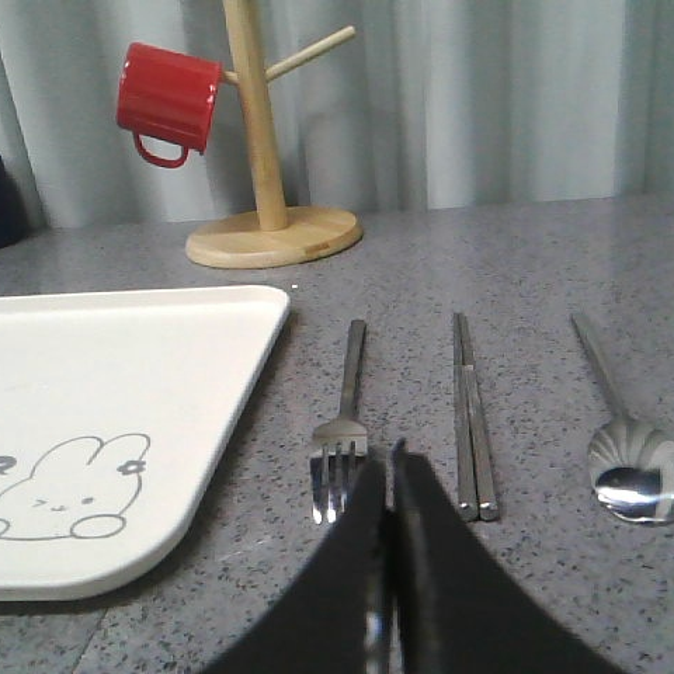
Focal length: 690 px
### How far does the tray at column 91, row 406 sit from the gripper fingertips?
276 mm in a straight line.

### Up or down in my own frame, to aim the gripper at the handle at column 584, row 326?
You'd move down.

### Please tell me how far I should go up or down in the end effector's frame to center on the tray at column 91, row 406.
The up/down offset of the tray at column 91, row 406 from the tool axis, in the gripper's frame, is 92 mm down.

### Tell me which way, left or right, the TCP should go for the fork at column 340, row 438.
It's left for the fork at column 340, row 438.

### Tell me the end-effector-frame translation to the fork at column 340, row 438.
Go 21 mm left, 74 mm down and 150 mm forward.

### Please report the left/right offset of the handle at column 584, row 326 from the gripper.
For the handle at column 584, row 326: 110 mm right.

